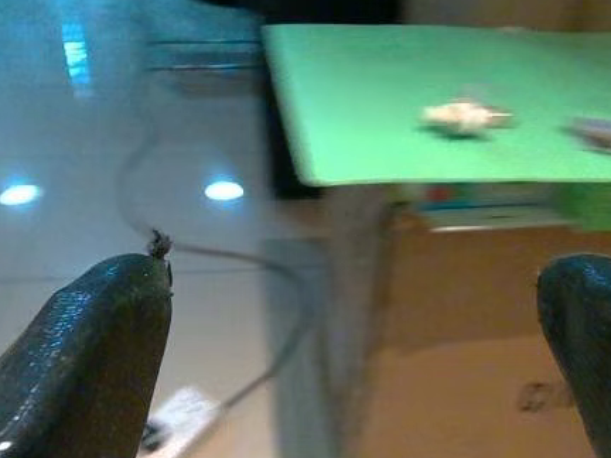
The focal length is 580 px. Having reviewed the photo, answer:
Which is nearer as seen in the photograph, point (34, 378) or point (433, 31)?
point (34, 378)

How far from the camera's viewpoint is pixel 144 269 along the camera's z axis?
0.092 m

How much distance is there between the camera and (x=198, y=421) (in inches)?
32.14

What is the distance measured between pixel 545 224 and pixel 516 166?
0.212 ft

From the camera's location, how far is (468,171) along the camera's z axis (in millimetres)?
390

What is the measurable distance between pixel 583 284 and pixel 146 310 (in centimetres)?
6.6

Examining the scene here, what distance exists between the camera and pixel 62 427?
0.061 m

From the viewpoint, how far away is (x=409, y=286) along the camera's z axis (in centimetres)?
50.5

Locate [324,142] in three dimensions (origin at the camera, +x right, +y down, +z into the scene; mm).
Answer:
(14, -61, 409)

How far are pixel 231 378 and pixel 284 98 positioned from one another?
52.7 cm

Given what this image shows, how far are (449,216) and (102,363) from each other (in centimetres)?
38.5

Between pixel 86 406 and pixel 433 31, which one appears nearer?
pixel 86 406

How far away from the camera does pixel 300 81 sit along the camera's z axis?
1.676 feet

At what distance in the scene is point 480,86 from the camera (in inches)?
20.38

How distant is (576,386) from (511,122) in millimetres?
407

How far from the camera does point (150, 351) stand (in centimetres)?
8.5

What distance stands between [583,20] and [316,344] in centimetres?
63.5

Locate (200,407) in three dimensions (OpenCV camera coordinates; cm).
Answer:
(-15.1, 25.8, 82.9)

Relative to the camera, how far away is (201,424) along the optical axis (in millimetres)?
814

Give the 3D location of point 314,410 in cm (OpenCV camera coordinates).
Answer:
(1.4, 27.0, 85.1)
